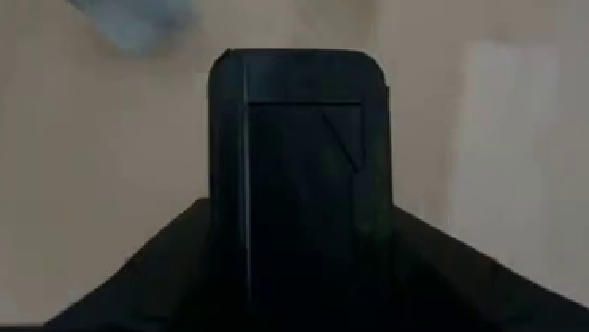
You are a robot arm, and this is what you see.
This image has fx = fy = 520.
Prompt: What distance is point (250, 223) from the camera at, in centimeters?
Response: 8.1

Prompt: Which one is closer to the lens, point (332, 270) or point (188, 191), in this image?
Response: point (332, 270)

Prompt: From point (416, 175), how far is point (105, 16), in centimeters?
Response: 15.8

